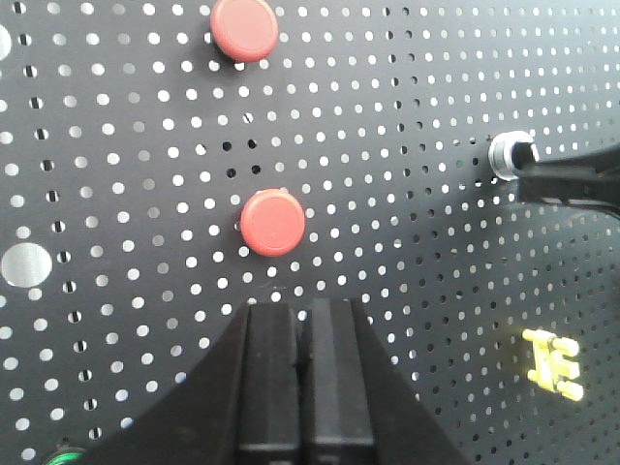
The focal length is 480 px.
1. position of the round red plastic button wrt camera, x right, y up, z backward, units cm?
[-1.5, -0.6, -27.3]
